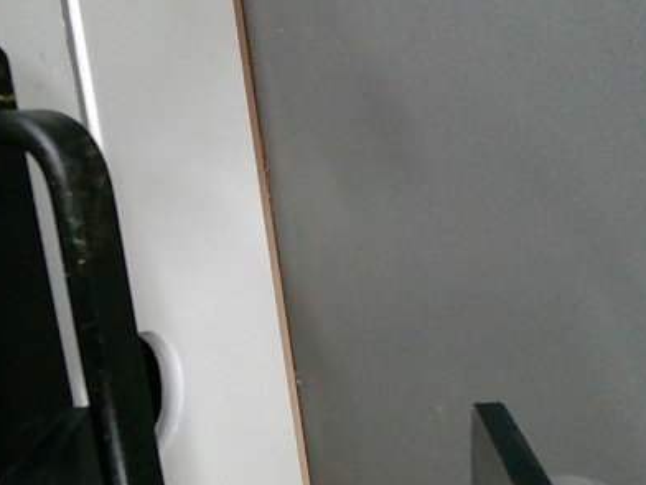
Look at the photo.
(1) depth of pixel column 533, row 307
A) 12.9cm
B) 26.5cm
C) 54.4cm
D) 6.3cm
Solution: B)
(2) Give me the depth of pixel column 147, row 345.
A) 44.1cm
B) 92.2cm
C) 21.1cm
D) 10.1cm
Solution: C)
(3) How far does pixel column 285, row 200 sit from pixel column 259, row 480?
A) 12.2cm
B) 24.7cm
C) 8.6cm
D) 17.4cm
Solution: A)
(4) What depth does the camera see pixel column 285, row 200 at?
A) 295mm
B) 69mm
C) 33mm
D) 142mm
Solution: A)
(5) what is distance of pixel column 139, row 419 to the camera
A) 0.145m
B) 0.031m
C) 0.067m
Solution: A)
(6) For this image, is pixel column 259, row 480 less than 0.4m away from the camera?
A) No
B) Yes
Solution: B)
